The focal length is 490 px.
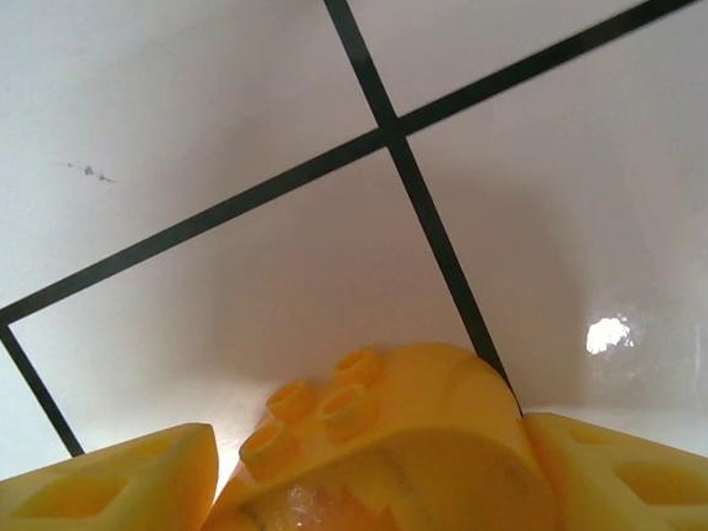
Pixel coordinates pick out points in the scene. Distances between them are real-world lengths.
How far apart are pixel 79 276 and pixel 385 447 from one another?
0.256ft

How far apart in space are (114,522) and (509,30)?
0.096 meters

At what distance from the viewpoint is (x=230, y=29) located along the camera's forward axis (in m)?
0.091

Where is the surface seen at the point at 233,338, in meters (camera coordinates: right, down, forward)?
(-0.026, 0.016, 0.106)

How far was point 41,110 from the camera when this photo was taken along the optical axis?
9.9 centimetres

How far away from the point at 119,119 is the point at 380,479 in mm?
84

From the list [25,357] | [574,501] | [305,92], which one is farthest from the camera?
[25,357]

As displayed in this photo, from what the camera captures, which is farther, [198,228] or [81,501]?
[198,228]

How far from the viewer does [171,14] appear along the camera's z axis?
9.2cm

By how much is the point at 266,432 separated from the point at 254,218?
42mm

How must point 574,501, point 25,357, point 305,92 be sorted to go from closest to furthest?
point 574,501 < point 305,92 < point 25,357

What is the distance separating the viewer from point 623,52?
85mm

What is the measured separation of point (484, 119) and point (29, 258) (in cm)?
10.1

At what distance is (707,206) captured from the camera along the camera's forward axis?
8.9 centimetres

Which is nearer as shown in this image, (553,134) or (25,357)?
(553,134)

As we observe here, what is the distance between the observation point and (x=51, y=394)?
115mm

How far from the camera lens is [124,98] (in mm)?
97

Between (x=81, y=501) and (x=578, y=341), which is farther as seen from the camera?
(x=578, y=341)

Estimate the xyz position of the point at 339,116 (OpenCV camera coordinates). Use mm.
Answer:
(-3, -28, 93)

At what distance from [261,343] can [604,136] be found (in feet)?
0.259

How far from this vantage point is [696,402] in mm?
98

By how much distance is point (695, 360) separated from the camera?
96 millimetres

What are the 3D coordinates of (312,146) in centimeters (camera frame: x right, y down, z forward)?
(-0.8, -2.3, 9.5)
